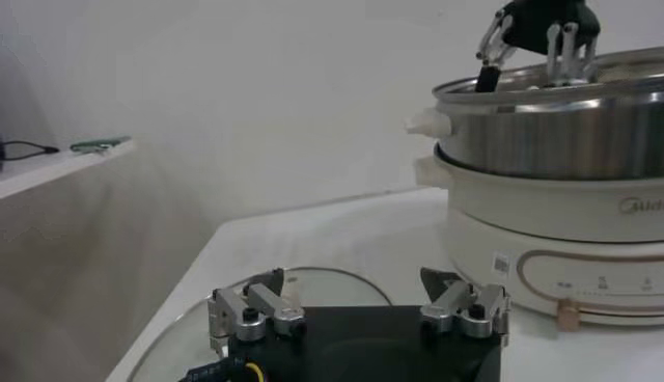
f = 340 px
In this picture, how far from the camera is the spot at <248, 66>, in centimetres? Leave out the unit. 64.2
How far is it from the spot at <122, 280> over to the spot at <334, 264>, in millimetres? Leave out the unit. 594
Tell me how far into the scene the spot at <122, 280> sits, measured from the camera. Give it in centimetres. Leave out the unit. 80.0
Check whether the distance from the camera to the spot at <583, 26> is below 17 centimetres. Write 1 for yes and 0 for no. 0
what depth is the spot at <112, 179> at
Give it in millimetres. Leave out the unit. 719
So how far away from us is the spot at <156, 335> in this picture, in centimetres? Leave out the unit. 41.0
